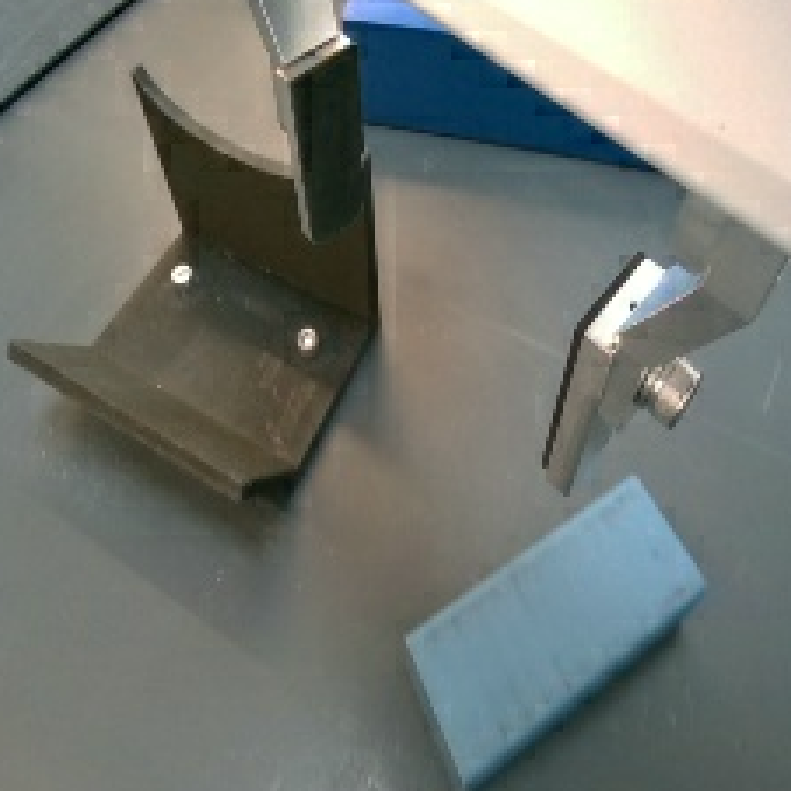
- Work out how long the block at (523, 652) is.
- 4.0 inches
- Estimate the distance between the camera and the block at (523, 652).
- 7.1 inches
